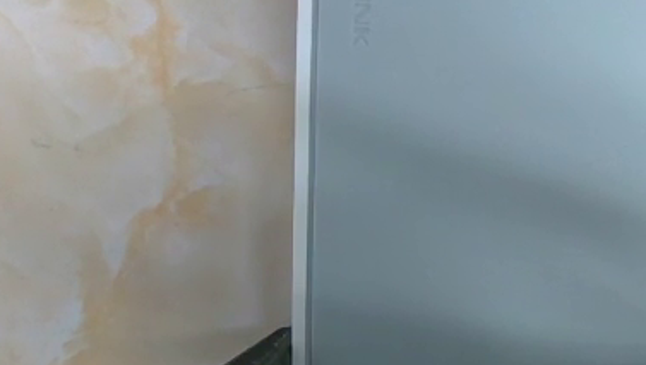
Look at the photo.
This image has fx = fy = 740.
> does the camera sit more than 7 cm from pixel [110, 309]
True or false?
True.
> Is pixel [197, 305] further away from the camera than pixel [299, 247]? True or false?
True.
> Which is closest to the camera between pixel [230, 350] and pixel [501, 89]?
pixel [501, 89]
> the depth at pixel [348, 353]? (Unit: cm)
Estimated at 13.0 cm.
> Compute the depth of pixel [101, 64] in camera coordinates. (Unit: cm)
Its depth is about 15.5 cm.
